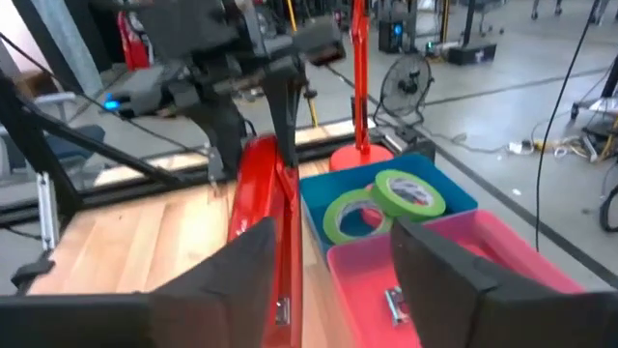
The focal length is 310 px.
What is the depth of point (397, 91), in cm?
276.4
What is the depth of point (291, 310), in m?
0.208
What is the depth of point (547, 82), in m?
3.318
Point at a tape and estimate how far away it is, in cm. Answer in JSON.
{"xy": [404, 196], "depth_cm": 50.9}
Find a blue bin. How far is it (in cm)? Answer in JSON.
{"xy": [323, 188], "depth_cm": 59.2}
